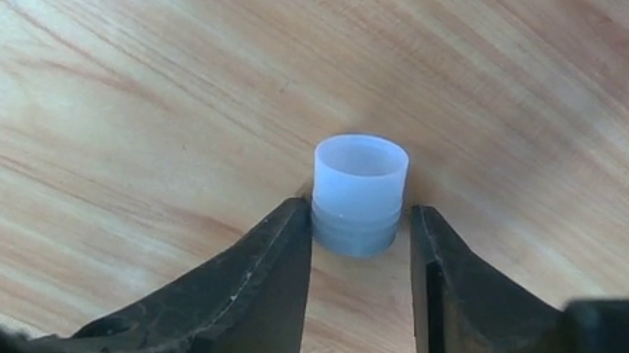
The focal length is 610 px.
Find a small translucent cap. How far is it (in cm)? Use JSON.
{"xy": [360, 162], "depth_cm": 13.7}
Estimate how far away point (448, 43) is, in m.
0.132
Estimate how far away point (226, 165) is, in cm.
14.5
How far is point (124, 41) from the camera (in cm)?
13.1
